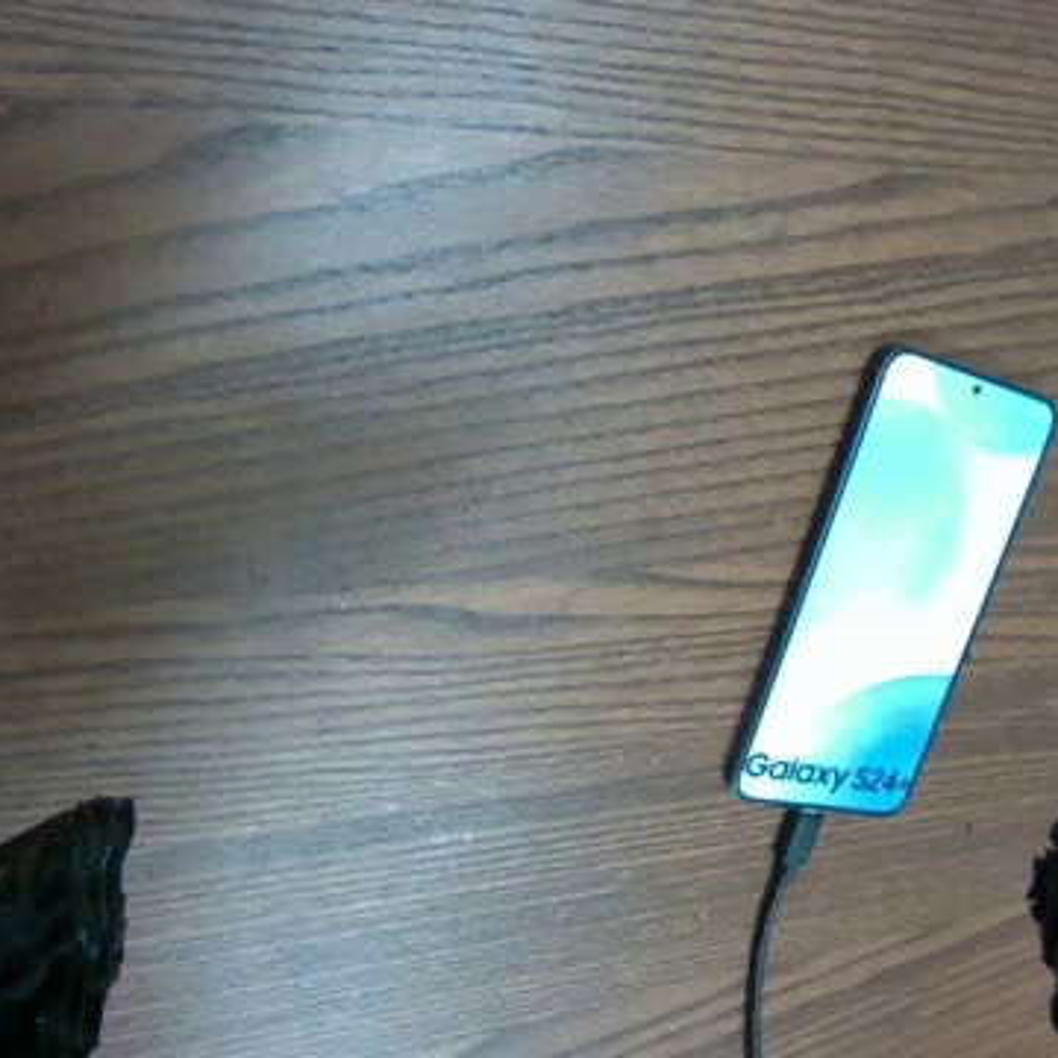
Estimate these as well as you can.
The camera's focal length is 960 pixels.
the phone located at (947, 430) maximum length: 15 centimetres
